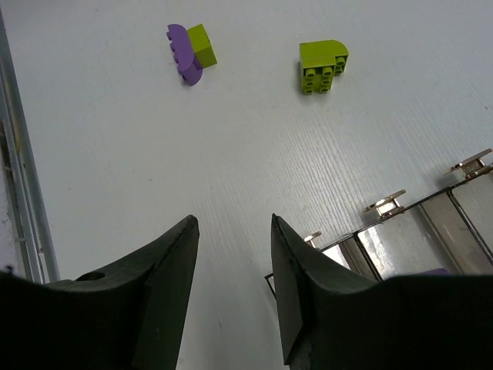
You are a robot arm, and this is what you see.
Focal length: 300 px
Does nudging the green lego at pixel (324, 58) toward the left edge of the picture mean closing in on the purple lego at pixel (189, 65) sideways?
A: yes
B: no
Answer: A: yes
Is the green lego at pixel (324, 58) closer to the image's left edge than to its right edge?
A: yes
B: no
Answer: B: no
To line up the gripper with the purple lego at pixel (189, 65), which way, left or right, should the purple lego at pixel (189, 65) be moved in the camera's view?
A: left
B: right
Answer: B: right
